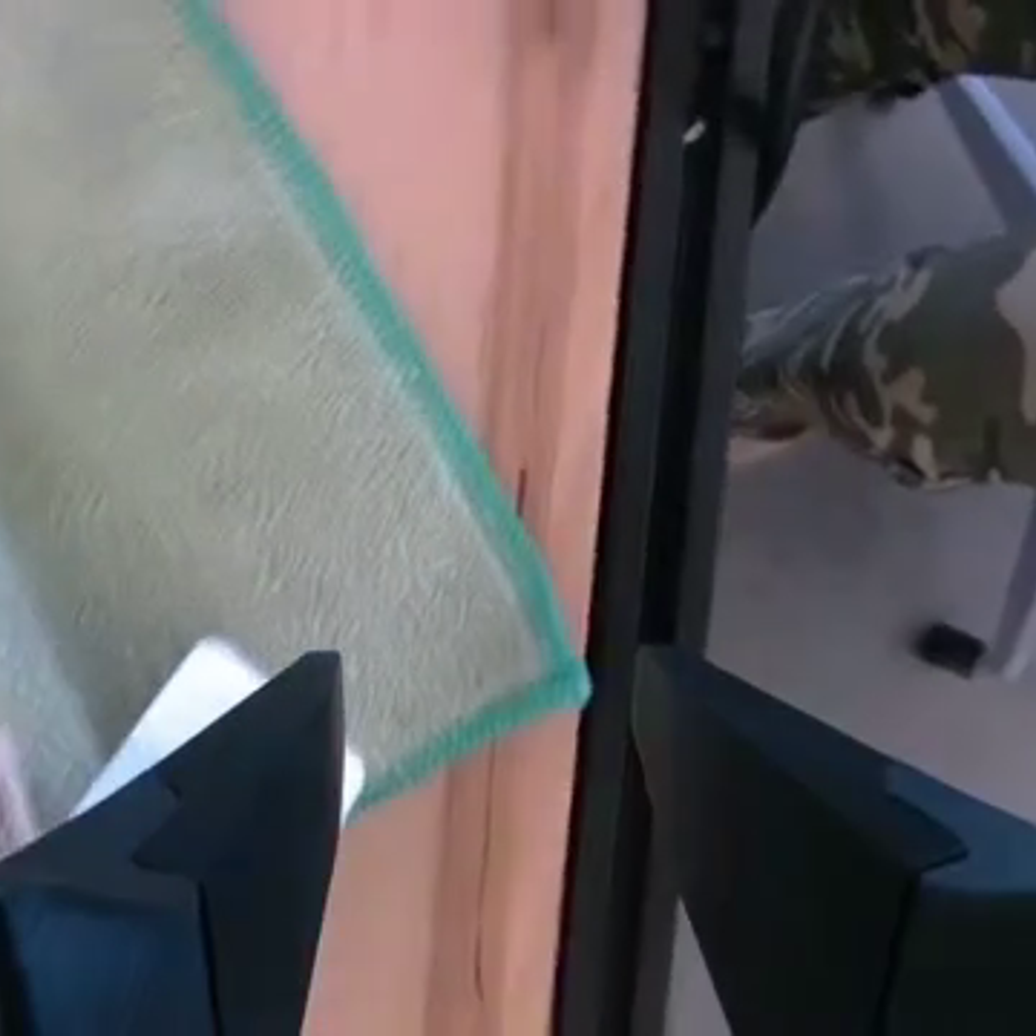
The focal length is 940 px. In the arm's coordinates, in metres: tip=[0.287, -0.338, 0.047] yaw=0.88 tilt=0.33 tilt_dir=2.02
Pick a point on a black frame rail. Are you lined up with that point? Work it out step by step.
Black frame rail: at (637, 433)
Going straight down, the gripper lands at: (416, 623)
Offset right in the image ≈ 0.039 m
Offset up in the image ≈ 0.032 m
Image right, in the arm's axes = (cos(yaw), sin(yaw)) = (cos(0.88), sin(0.88)) = (0.637, 0.771)
Image up, in the arm's axes = (-sin(yaw), cos(yaw)) = (-0.771, 0.637)
Move = offset right × image right + offset up × image up = 0.039 × (0.637, 0.771) + 0.032 × (-0.771, 0.637) = (0.000, 0.050) m
Target = tip + move = (0.287, -0.338) + (0.000, 0.050) = (0.287, -0.288) m
Length of the move = √(0.000² + 0.050²) = 0.050 m
Lined up (within 0.02 m)? 0.050 ≥ 0.02, so no
